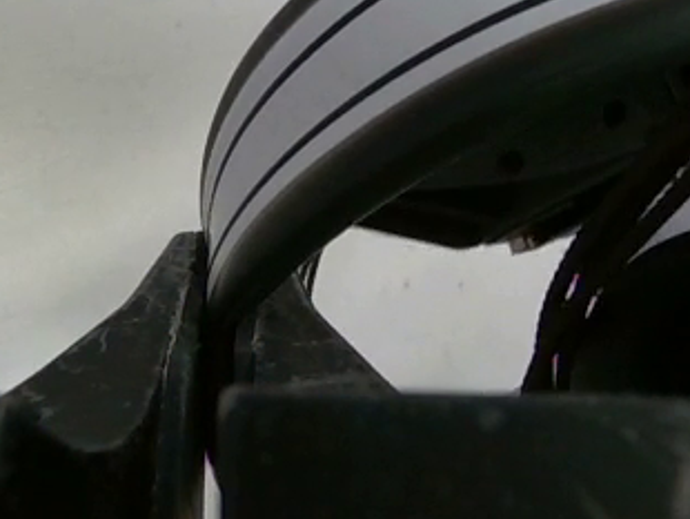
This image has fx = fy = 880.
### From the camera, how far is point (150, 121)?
About 0.486 metres.

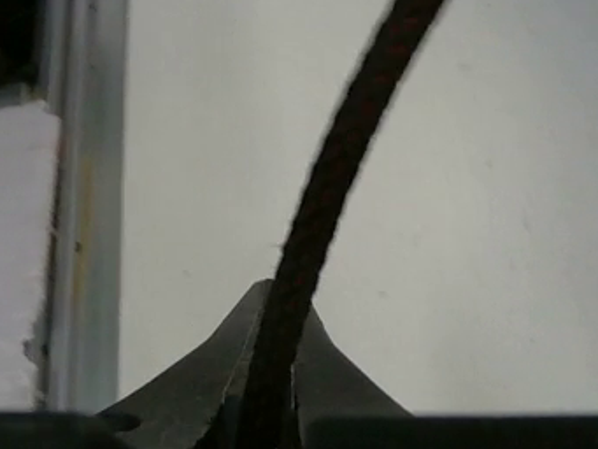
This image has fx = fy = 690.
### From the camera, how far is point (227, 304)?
About 0.346 metres.

